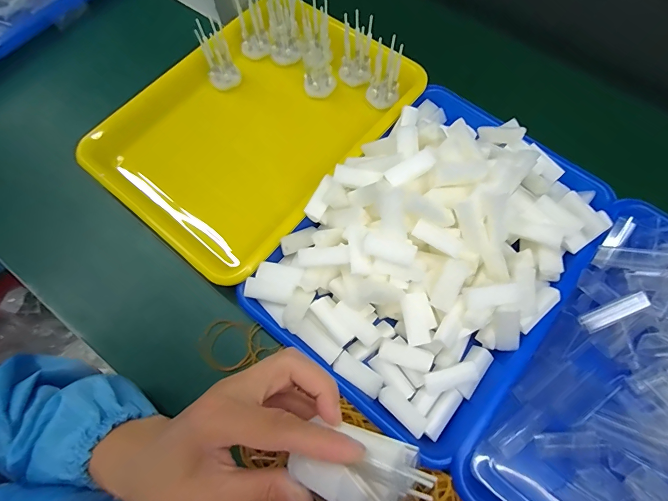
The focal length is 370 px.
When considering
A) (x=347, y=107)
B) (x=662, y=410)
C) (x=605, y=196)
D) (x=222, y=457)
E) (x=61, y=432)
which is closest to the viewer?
(x=222, y=457)

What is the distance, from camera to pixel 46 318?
106.9 centimetres

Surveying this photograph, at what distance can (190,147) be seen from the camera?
490 mm

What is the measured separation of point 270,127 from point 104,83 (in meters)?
0.28

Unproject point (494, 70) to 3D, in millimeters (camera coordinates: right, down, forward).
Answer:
(656, -734, 1531)

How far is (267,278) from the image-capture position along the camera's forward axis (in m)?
0.35

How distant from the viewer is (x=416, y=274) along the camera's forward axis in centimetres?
34.2

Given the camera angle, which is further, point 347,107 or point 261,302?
point 347,107

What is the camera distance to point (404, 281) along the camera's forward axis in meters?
0.34

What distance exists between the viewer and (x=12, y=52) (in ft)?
1.67

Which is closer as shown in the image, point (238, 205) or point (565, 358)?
point (565, 358)

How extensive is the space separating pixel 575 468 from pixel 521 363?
0.302 ft

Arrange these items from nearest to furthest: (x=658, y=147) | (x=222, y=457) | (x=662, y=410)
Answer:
(x=222, y=457) → (x=662, y=410) → (x=658, y=147)

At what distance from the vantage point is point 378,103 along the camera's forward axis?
1.436 ft

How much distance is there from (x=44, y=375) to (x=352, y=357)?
10.38 inches

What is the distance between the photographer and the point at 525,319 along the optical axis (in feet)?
1.05

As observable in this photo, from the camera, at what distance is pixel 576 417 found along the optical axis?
320 millimetres

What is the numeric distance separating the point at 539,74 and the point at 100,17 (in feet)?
5.24

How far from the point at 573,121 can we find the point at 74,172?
1.77 m

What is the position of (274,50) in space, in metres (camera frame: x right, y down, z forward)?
(-0.073, -0.248, 0.464)

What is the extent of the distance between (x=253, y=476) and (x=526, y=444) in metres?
0.24

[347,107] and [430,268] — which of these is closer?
[430,268]

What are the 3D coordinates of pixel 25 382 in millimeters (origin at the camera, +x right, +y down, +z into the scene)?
(-255, 109, 310)
